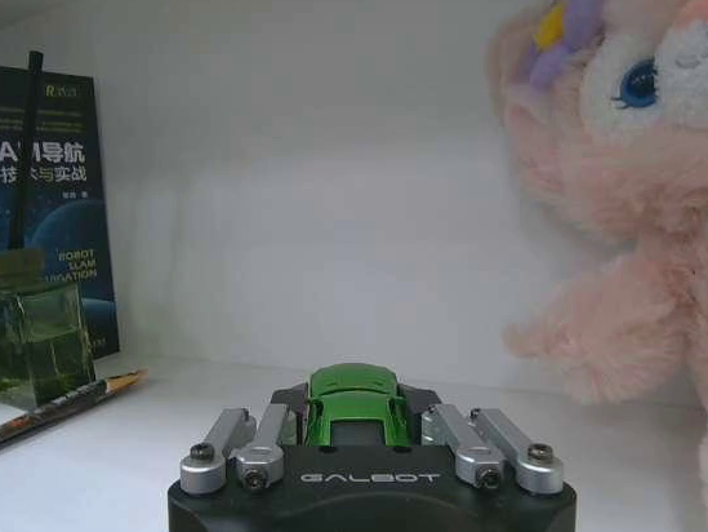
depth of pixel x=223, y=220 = 40cm.
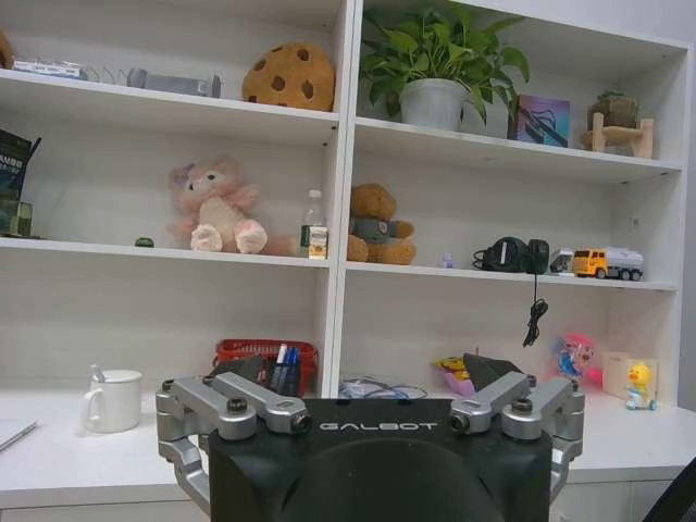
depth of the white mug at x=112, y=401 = 77cm.
